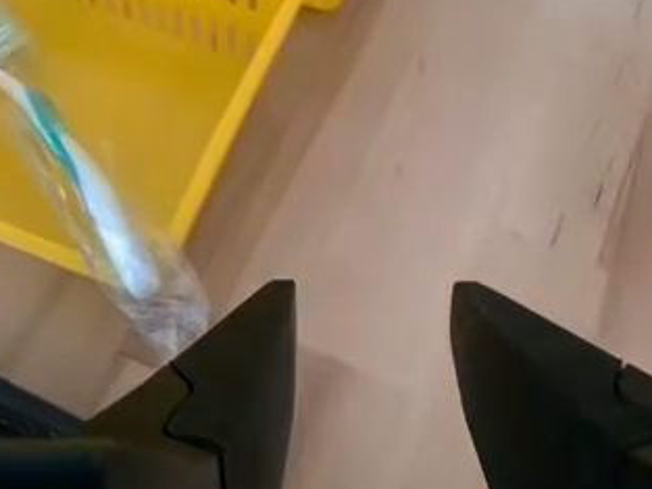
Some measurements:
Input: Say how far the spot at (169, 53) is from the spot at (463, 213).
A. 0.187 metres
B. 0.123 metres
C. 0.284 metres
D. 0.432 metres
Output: B
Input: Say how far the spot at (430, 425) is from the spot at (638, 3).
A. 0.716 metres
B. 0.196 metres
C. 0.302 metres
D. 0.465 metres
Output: B
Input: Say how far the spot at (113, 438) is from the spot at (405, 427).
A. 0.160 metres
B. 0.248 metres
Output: A
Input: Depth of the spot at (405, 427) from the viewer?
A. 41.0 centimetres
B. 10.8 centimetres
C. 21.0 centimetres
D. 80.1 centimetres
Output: C
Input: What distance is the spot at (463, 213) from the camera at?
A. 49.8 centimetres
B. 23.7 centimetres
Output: B
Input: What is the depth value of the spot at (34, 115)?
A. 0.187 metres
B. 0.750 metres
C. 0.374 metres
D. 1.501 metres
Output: A
